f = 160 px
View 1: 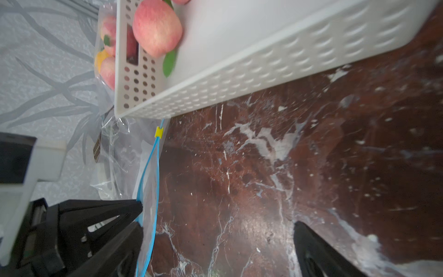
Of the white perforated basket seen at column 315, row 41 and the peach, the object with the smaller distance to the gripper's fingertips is the white perforated basket.
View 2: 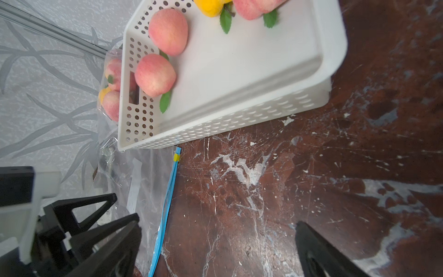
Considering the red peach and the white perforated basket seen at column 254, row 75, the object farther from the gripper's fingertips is the red peach.
